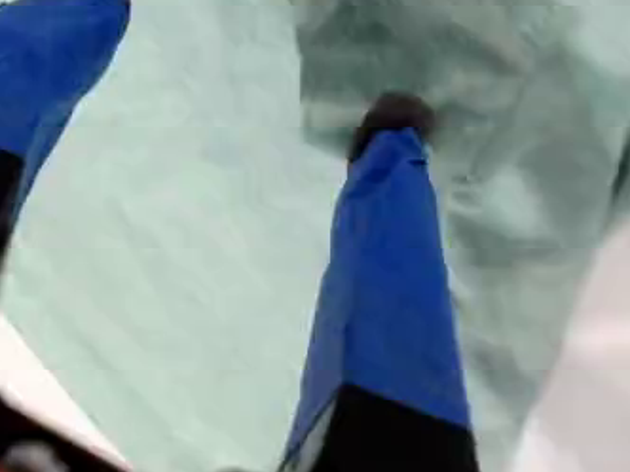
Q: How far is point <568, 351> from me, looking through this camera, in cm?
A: 23.9 cm
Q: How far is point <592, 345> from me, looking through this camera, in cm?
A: 23.6 cm
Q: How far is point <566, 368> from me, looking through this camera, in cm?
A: 24.3 cm
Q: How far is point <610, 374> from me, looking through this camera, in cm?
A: 23.8 cm
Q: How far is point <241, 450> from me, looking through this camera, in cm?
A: 31.9 cm
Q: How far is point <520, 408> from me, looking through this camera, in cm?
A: 25.4 cm
